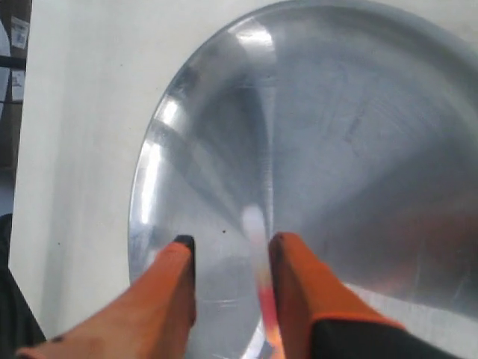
From the camera's perspective on the wrist, up or down to point at the silver plate at (324, 112)? Reply in plain English.
Answer:
Shift up, then it points at the silver plate at (324, 112).
i need the depth for the silver plate at (324, 112)
Use meters. Reply in plain English.
Answer:
Depth: 0.173 metres.
distance left right from fingers to the silver plate at (324, 112)? Use meters. Reply in plain English.
Answer:
About 0.042 metres to the right.
